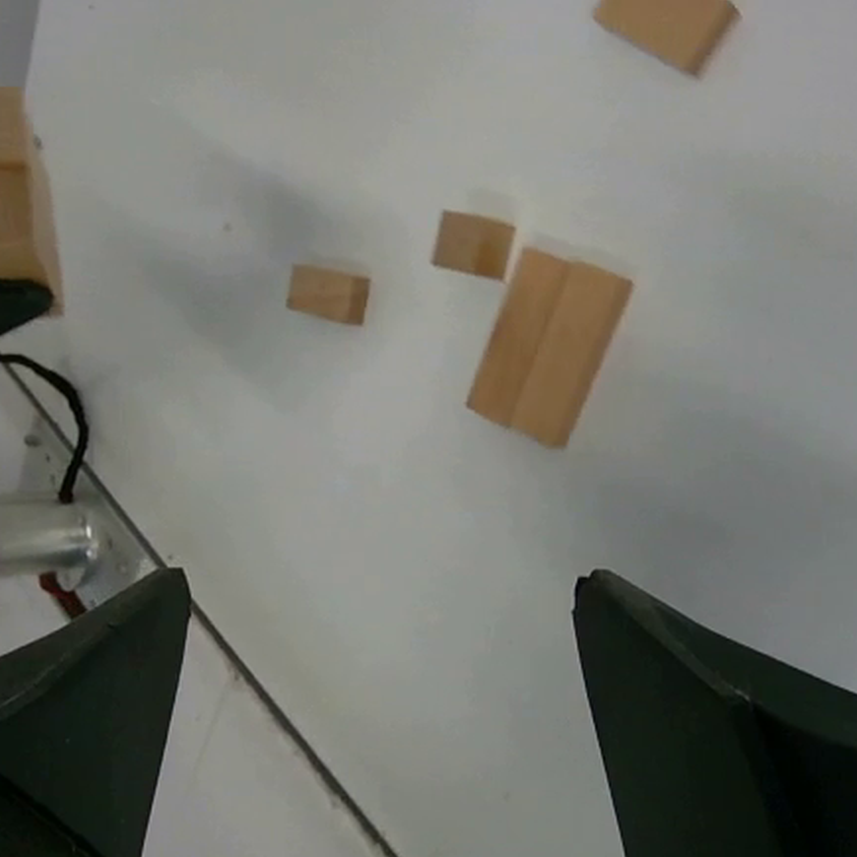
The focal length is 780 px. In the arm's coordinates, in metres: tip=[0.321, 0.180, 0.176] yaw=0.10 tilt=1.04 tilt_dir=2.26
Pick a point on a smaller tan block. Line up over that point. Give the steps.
Smaller tan block: at (322, 292)
Where the gripper would land: (738, 508)
Gap right in the image ~ -0.214 m
Gap up in the image ~ 0.104 m
Image right, in the arm's axes = (cos(yaw), sin(yaw)) = (cos(0.10), sin(0.10)) = (0.995, 0.100)
Image up, in the arm's axes = (-sin(yaw), cos(yaw)) = (-0.100, 0.995)
Move = gap right * image right + gap up * image up = -0.214 * (0.995, 0.100) + 0.104 * (-0.100, 0.995) = (-0.223, 0.082) m
New position = tip + move = (0.321, 0.180) + (-0.223, 0.082) = (0.098, 0.262) m
Distance to move = sqrt((-0.223)**2 + 0.082**2) = 0.238 m
Lined up to begin with (within 0.02 m)? 0.238 >= 0.02, so no
